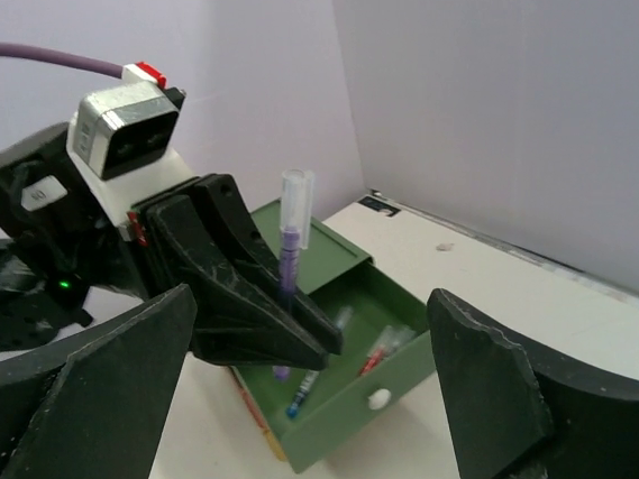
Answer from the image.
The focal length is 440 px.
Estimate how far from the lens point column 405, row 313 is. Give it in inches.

roughly 18.2 in

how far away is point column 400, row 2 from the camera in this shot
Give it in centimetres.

roughly 72.4 cm

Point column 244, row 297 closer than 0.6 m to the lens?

yep

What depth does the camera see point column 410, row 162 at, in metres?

roughly 0.896 m

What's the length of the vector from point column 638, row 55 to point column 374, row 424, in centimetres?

roughly 54.3 cm

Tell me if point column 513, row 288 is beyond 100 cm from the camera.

nope

